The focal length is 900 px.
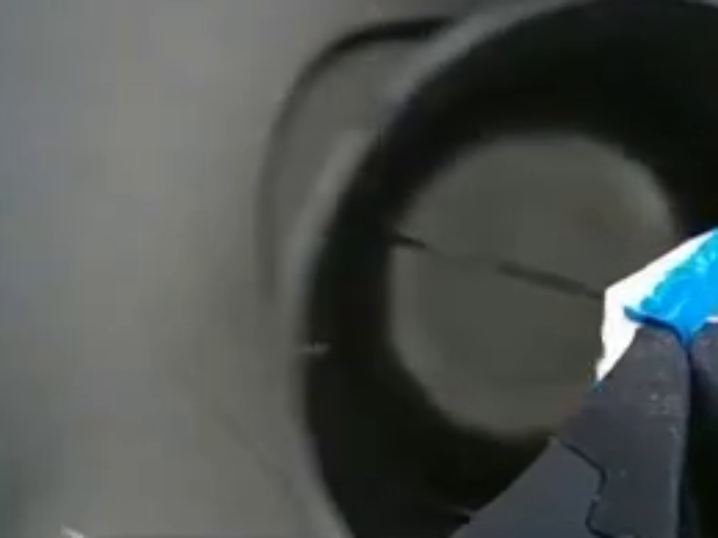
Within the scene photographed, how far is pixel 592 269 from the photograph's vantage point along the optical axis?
34.5 centimetres

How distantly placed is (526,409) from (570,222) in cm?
7.6

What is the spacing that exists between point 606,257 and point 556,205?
0.096 feet

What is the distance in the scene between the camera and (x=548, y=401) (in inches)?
13.84

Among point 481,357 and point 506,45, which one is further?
point 481,357

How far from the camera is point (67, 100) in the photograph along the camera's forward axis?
13.04 inches

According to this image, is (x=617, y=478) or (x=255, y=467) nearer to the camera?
(x=617, y=478)

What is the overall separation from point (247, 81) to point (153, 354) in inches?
4.04

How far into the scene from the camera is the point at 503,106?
1.072 ft

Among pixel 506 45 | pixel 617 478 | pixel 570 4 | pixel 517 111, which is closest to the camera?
pixel 617 478

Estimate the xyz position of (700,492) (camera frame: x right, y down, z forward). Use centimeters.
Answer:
(3.3, 2.2, 8.5)

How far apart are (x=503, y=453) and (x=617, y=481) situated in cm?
29.2

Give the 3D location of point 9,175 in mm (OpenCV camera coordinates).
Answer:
(-114, -33, 333)

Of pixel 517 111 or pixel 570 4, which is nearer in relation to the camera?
pixel 570 4

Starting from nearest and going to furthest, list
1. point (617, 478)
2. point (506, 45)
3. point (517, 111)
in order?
1. point (617, 478)
2. point (506, 45)
3. point (517, 111)

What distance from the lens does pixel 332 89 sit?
0.34 meters

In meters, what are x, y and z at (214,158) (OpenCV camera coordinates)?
(-0.049, -0.040, 0.336)

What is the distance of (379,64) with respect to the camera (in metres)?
0.33

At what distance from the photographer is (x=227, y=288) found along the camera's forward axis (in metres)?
0.34

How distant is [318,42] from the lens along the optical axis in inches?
13.09

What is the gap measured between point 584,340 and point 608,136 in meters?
0.08

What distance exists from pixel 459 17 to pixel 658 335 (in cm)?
25.9

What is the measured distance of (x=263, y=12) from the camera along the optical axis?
33.0 centimetres
